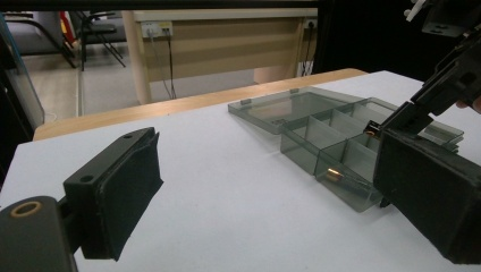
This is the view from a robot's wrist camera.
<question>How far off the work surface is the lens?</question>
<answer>approx. 19.4 cm</answer>
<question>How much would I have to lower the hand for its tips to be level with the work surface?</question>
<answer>approx. 13.4 cm</answer>
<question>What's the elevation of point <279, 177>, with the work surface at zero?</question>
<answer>approx. 0.0 cm</answer>
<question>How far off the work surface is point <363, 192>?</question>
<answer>approx. 2.9 cm</answer>
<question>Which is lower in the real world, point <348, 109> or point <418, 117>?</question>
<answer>point <348, 109></answer>
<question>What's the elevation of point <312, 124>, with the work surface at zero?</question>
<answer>approx. 3.5 cm</answer>
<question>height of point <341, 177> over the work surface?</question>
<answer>approx. 2.7 cm</answer>
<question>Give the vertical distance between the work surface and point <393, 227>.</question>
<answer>approx. 0.0 cm</answer>
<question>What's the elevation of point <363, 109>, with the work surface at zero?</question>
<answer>approx. 3.9 cm</answer>
